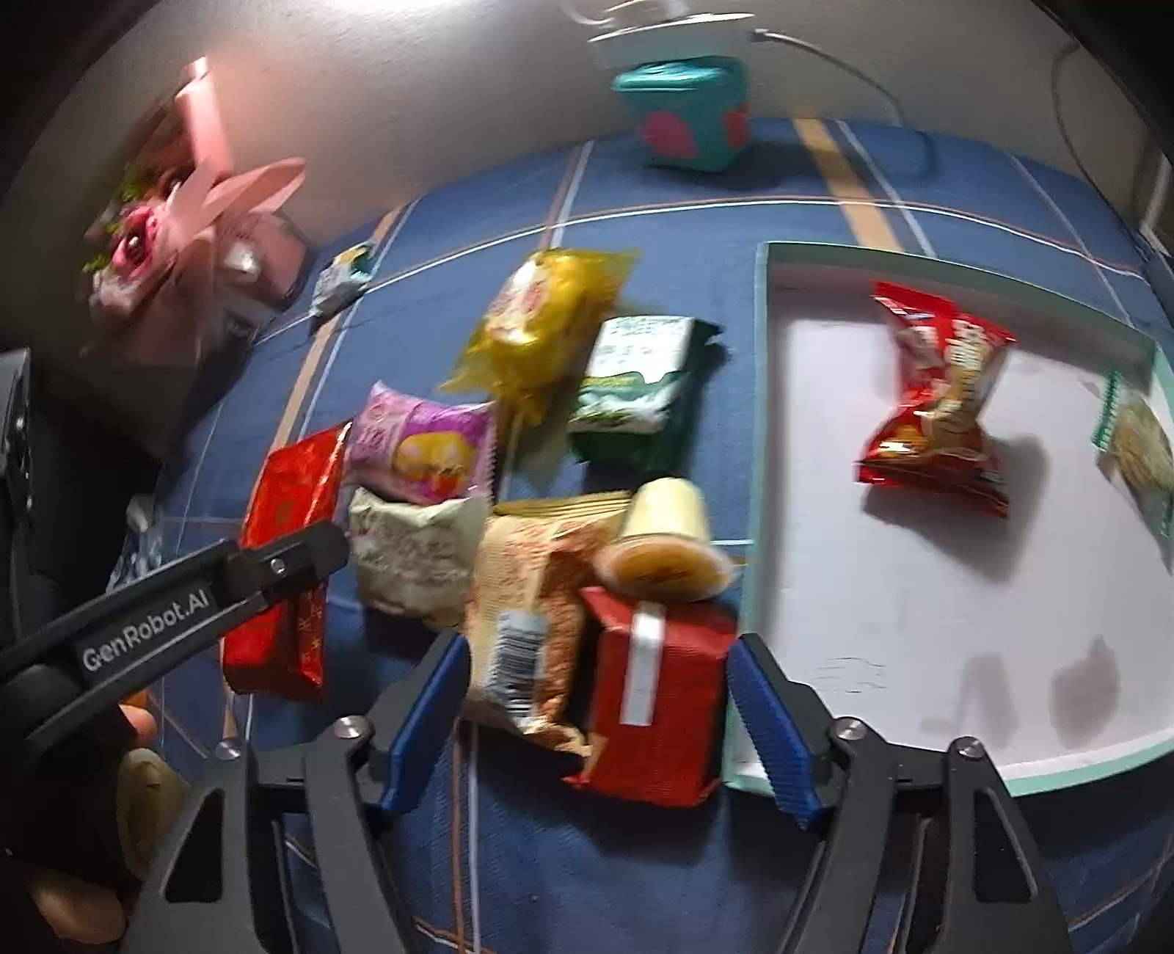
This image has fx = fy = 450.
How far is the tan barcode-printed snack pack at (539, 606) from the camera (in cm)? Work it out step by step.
Real size ≈ 8.6 cm
Edge pixels: (519, 732), (556, 499)
Size in pixels = √((556 − 519)² + (732 − 499)²) = 236 px
Distance = focal length × real size ÷ size in pixels = 450 × 8.6 ÷ 236 = 16.4 cm
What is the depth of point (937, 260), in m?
0.146
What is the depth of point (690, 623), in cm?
14.9
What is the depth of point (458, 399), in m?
0.243
